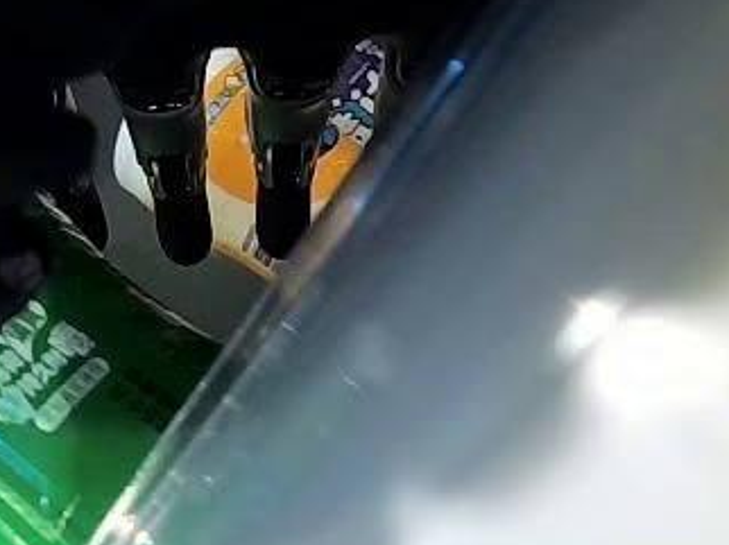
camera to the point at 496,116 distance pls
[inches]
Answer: 3.7 in.
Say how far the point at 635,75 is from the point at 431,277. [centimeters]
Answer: 3.2 cm.
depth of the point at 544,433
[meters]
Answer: 0.091 m.
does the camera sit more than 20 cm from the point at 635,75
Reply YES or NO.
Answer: NO.
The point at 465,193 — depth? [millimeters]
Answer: 95 mm.
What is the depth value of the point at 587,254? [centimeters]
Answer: 9.2 cm.
